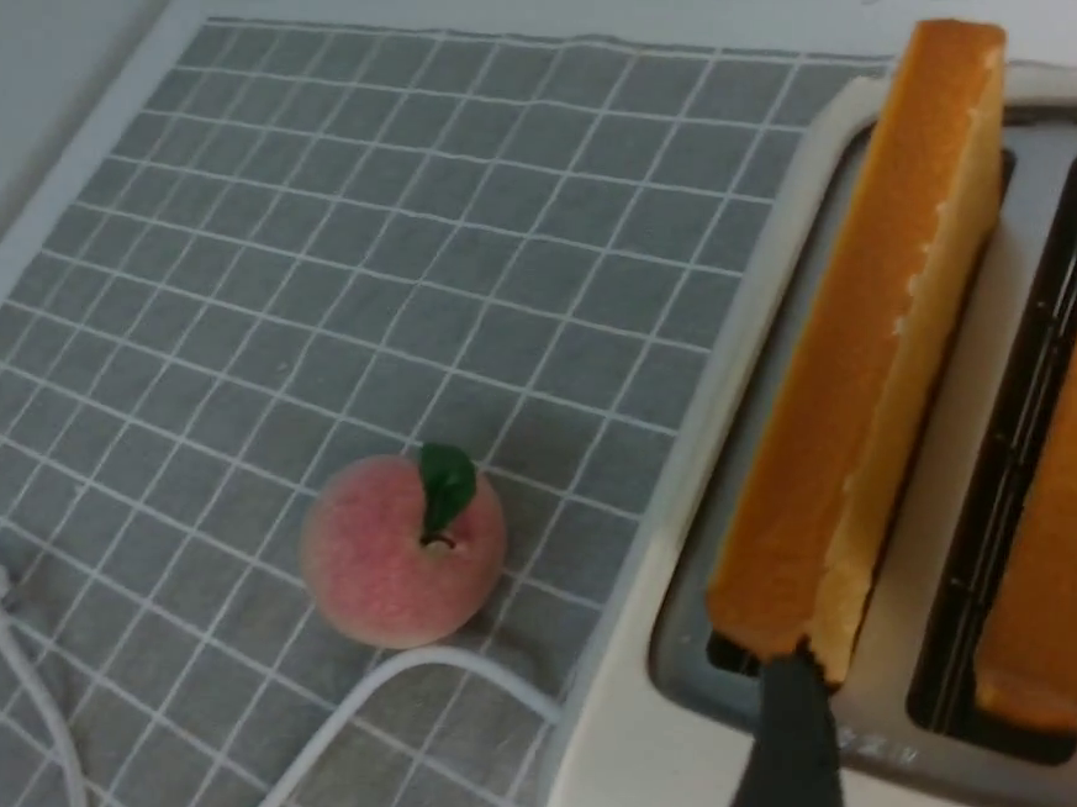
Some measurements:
the peach located at [402, 548]_width: 7.9 centimeters
depth at the peach located at [402, 548]: 42.2 centimeters
the bread machine located at [638, 790] z-depth: 21.7 centimeters
